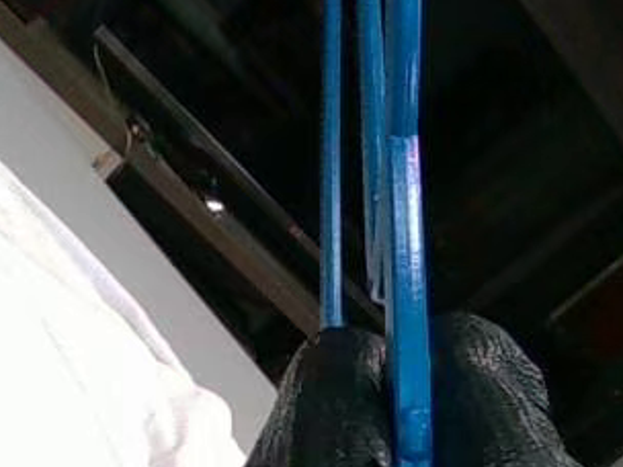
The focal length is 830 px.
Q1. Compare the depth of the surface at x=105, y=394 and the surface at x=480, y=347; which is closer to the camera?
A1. the surface at x=480, y=347

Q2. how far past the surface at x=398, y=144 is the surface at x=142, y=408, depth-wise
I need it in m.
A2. 0.37 m

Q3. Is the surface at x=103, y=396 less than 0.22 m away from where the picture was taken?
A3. no

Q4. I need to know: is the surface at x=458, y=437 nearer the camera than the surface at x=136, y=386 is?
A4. yes

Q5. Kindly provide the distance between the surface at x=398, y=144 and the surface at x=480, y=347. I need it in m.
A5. 0.02 m

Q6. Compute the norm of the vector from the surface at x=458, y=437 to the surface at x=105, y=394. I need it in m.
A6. 0.39 m

